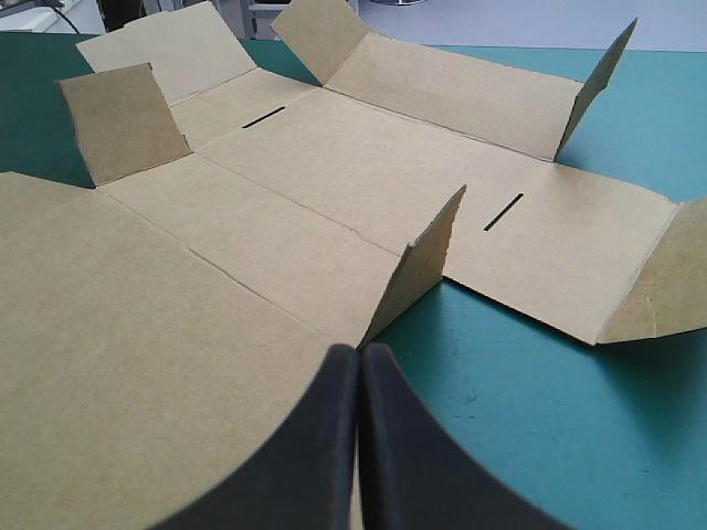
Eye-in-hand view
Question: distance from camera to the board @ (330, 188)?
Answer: 46.7 cm

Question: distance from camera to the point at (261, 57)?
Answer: 69.7 cm

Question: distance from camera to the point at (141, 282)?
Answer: 38.5 cm

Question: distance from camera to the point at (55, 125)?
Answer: 57.4 cm

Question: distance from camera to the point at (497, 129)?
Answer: 52.6 cm

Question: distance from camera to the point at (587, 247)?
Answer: 40.0 cm

